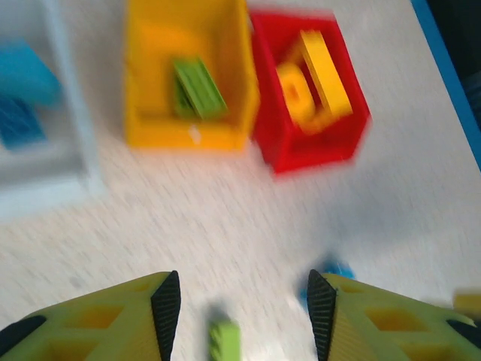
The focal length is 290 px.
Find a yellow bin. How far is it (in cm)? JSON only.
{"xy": [143, 90], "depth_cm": 32.0}
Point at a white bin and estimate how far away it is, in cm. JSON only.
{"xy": [73, 113], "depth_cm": 21.6}
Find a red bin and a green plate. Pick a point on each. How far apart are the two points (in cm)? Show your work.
Red bin: at (315, 150), depth ≈ 33.8 cm
Green plate: at (198, 86), depth ≈ 31.1 cm
Gap in the image plane ≈ 14.7 cm
Depth gap = 33.8 - 31.1 = 2.7 cm
Straight-line distance = √(gap in the image plane² + depth gap²) = √(14.7² + 2.7²) = 14.9 cm
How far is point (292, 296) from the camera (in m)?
0.331
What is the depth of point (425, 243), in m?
0.429
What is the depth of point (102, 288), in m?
0.264
